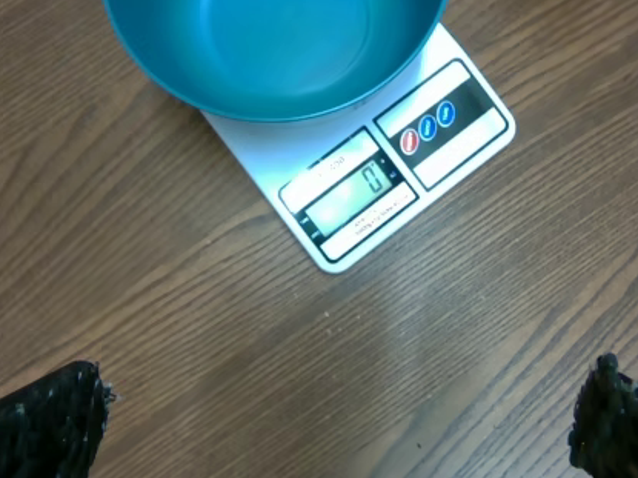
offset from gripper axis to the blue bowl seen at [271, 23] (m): left 0.047, then up 0.044
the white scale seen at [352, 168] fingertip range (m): 0.217
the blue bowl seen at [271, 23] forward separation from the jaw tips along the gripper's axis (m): 0.246
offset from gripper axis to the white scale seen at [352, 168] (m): right 0.002, then down 0.036
